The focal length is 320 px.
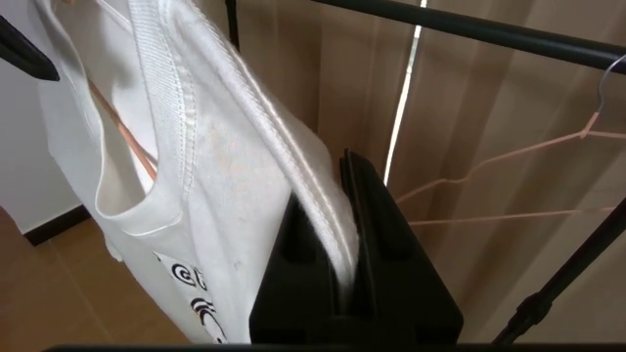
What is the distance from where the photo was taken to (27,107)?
127.0cm

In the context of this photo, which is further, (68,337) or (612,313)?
(68,337)

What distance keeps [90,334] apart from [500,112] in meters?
1.557

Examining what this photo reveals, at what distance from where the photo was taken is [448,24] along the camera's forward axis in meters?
0.406

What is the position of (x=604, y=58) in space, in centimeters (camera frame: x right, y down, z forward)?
(30.4, -12.1, 31.7)

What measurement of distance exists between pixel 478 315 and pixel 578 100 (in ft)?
2.329

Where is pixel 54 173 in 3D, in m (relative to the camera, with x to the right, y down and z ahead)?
(-1.165, -0.014, 1.424)

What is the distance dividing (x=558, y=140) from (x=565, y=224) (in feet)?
0.601

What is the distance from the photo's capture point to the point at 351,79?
0.851 metres

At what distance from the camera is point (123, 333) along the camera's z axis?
1.225 metres

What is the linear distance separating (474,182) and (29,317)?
5.512 ft

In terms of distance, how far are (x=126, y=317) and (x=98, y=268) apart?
1.010 feet

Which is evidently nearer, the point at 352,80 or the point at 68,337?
the point at 352,80

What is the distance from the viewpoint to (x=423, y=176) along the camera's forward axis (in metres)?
0.870

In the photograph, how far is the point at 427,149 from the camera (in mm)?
809

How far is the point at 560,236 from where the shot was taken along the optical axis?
653mm

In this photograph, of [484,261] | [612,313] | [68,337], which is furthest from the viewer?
[68,337]

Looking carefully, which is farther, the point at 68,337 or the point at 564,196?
the point at 68,337

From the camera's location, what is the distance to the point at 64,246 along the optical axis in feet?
4.925

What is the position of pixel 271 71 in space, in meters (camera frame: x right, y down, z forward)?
(-0.124, -0.344, 1.031)

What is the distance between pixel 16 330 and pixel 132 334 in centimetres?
43.3

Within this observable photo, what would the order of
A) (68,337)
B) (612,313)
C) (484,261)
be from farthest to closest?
1. (68,337)
2. (484,261)
3. (612,313)

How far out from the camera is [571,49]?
1.117 feet
